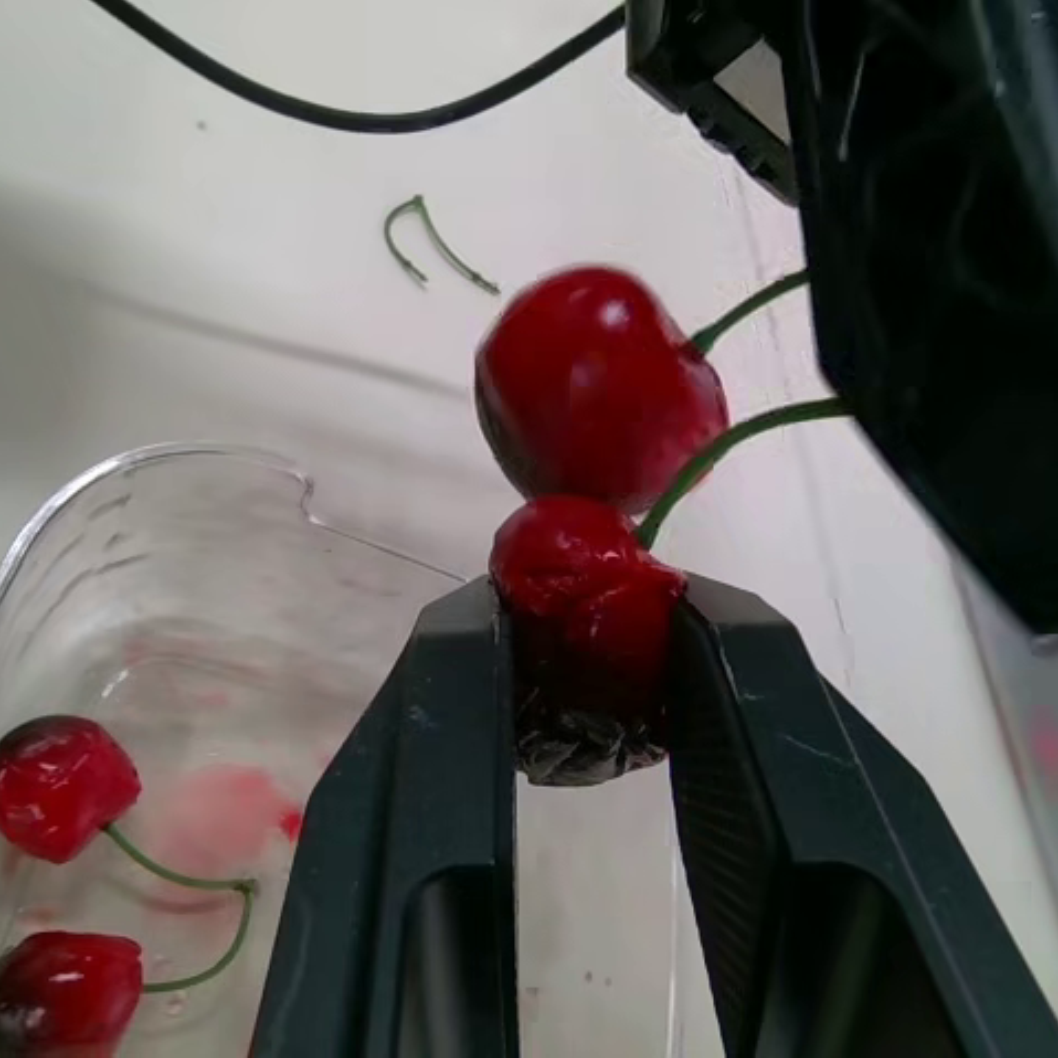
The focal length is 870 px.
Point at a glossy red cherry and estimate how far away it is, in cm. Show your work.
Location: (56, 780)
Edges: (7, 734), (99, 827)
Apparent size = √((99 - 7)² + (827 - 734)²) = 131 px
Real size ≈ 2.8 cm
Depth = focal length × real size / apparent size = 870 × 2.8 / 131 = 18.6 cm
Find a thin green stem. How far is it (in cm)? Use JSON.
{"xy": [248, 893], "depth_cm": 21.4}
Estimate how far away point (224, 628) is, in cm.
23.8
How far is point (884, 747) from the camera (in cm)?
6.6
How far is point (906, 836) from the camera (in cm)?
6.0
